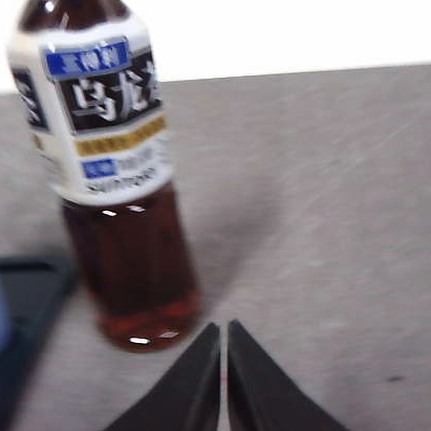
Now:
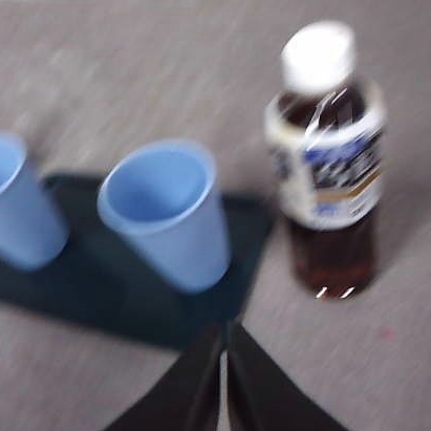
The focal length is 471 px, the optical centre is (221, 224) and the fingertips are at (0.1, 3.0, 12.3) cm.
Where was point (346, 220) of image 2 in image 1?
[132, 191]
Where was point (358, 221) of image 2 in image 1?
[148, 197]
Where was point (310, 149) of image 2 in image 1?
[53, 48]
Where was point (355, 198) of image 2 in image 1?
[136, 152]
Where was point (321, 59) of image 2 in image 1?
out of view
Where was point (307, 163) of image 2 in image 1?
[54, 75]
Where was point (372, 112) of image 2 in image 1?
[135, 20]
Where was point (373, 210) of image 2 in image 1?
[171, 191]
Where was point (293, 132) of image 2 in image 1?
[31, 35]
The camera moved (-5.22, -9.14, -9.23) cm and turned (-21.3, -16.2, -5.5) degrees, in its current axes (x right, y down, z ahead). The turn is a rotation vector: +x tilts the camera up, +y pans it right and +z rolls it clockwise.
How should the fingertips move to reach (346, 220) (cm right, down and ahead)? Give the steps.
Same point in image 1: (132, 191)
Lens distortion: small
With the camera's turn undone = (132, 191) rotated by (21.3, 16.2, 5.5) degrees = (279, -1)
Shift in y = -1 - 220 = -221 px
Pixels from centre = -1 - 224 = -225 px
Depth = (focal length * move down - pixels from centre * move ahead) / shift = (471 * (-9.14) - (-225) * (-9.23)) / (-221) = (-4304.94 - 2076.75) / (-221) = -6381.69 / (-221) = 28.9 cm
Right of the camera = (x - centre x) * depth / focal length = (346 - 221) * 28.9 / 471 = 7.7 cm
Down from the camera = (y - centre y) * depth / focal length = (220 - 224) * 28.9 / 471 = -0.2 cm
Offset = (right, down, depth) - fingertips = (7.7, -0.2, 28.9) - (0.1, 3.0, 12.3) = (7.6, -3.2, 16.6) cm
Is that point where the fingertips would close? no
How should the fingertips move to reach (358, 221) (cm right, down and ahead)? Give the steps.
Same point in image 1: (148, 197)
Lens distortion: small
With the camera's turn undone = (148, 197) rotated by (21.3, 16.2, 5.5) degrees = (295, 7)
Shift in y = 7 - 221 = -214 px
Pixels from centre = 7 - 224 = -217 px
Depth = (focal length * move down - pixels from centre * move ahead) / shift = (471 * (-9.14) - (-217) * (-9.23)) / (-214) = (-4304.94 - 2002.91) / (-214) = -6307.85 / (-214) = 29.5 cm
Right of the camera = (x - centre x) * depth / focal length = (358 - 221) * 29.5 / 471 = 8.6 cm
Down from the camera = (y - centre y) * depth / focal length = (221 - 224) * 29.5 / 471 = -0.2 cm
Offset = (right, down, depth) - fingertips = (8.6, -0.2, 29.5) - (0.1, 3.0, 12.3) = (8.5, -3.2, 17.2) cm
Is that point where the fingertips would close? no
